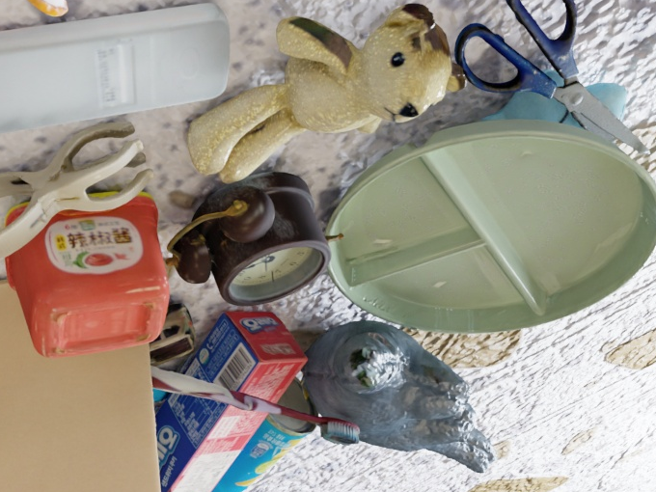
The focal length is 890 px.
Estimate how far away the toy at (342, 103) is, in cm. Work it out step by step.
Edges: (187, 130), (447, 38)
Real size ≈ 15.2 cm
Size in pixels = √((447 − 187)² + (130 − 38)²) = 276 px
Depth = focal length × real size / size in pixels = 890 × 15.2 / 276 = 49.0 cm
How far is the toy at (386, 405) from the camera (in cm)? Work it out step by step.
Edges: (313, 342), (494, 460)
Real size ≈ 17.4 cm
Size in pixels = √((494 − 313)² + (460 − 342)²) = 216 px
Depth = focal length × real size / size in pixels = 890 × 17.4 / 216 = 71.7 cm
